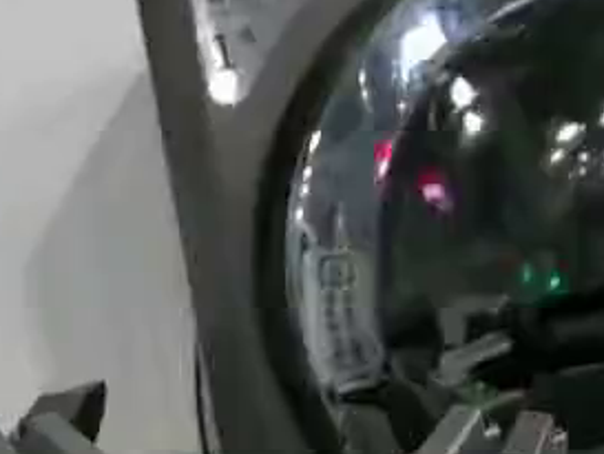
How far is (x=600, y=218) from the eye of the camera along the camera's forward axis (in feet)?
2.235

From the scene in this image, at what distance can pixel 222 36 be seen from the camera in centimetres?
61.1

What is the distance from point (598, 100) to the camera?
0.679 meters

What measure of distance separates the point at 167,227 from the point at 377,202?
0.784m

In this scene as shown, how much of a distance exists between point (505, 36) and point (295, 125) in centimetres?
19.3

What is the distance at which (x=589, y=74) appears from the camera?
0.674m

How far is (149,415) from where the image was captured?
1317 mm

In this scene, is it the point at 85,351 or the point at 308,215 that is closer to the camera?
the point at 308,215

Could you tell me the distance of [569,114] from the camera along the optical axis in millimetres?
676

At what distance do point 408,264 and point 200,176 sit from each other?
19.1 centimetres

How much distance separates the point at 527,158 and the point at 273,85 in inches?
9.31

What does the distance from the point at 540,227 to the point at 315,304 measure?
0.221m

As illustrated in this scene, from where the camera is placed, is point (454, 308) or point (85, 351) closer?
point (454, 308)

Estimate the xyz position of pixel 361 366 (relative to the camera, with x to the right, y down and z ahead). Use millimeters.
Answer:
(47, 114, 607)

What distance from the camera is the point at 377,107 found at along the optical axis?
614 mm

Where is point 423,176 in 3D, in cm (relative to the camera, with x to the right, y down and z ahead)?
(10.1, -4.3, 63.7)

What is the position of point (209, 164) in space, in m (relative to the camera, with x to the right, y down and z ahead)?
(-0.080, -0.052, 0.615)

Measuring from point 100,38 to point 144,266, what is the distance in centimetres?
43.1

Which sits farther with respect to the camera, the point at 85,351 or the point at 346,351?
the point at 85,351

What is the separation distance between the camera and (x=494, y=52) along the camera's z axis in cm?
64.4

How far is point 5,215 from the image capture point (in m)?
1.288
